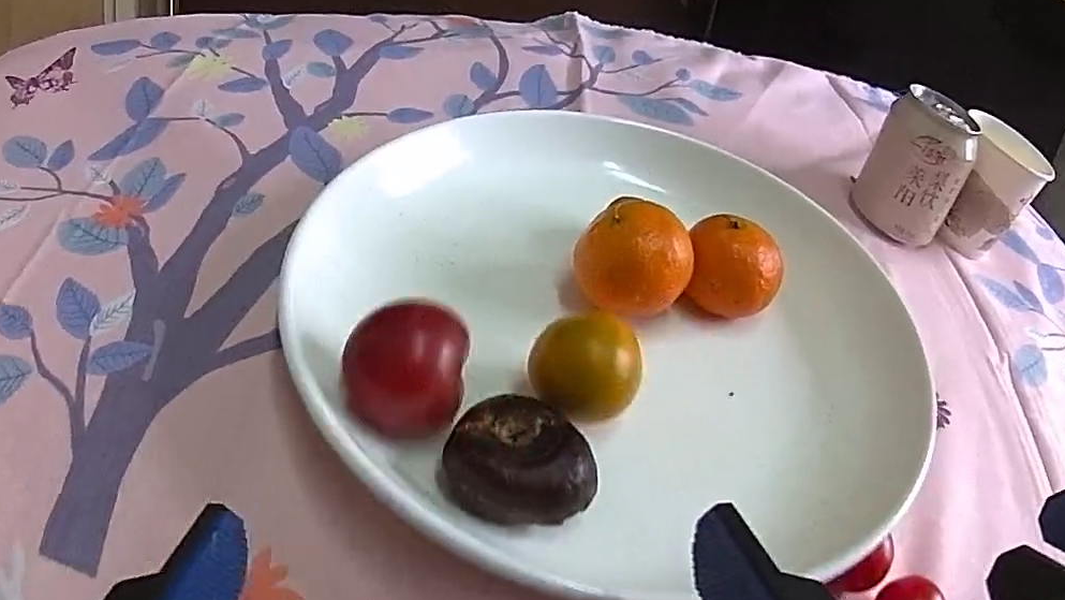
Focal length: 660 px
> If a tool must reach the yellow-orange fruit at (585, 364) from the side facing the dark red plum, is that right or left, from the camera's view?
1: right
2: left
2
> With image rows numbered from the top starting at zero, is the row number of the dark brown fruit at (517, 461) larger than that of the dark red plum?
1: yes
2: no
1
> Seen from the camera, in which direction would pushing the yellow-orange fruit at (585, 364) sideways never bring it nearer to the dark red plum: right or left?
1: right
2: left
1
> Which side of the white plate at (777, 408) would you tap to send it toward the middle of the picture, left or right?
1: left
2: right
2
